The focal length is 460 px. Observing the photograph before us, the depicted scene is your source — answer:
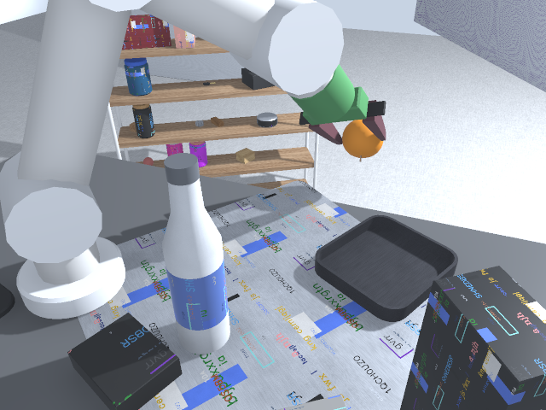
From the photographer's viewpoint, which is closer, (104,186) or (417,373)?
(417,373)

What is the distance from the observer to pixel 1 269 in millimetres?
636

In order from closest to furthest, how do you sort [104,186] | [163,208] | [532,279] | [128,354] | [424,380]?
1. [424,380]
2. [128,354]
3. [532,279]
4. [163,208]
5. [104,186]

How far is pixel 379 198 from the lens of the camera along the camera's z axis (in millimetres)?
2078

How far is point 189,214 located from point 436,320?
0.231m

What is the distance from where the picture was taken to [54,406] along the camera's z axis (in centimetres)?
46.6

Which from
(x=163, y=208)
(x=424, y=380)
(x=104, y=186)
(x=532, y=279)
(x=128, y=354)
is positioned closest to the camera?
(x=424, y=380)

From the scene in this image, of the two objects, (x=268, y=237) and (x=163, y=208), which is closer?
(x=268, y=237)

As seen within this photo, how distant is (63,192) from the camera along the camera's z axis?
485 millimetres

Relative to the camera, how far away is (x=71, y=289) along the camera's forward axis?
1.813 ft

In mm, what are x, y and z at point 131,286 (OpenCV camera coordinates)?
(-187, 108, 606)

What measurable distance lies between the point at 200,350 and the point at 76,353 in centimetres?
13.0

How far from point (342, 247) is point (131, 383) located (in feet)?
1.116

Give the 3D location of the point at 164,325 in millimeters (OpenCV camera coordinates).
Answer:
(-131, 145, 551)

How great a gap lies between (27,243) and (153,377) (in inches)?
7.77

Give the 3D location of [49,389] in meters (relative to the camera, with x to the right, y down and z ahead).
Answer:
(-0.235, 0.193, 0.482)

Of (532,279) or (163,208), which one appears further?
(163,208)

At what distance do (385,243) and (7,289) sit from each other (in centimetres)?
51.5

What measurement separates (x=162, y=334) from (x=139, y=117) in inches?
53.24

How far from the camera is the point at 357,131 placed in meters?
0.728

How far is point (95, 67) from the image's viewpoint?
45.7 cm

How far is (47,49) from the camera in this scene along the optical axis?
1.462 ft

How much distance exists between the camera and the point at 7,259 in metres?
0.654
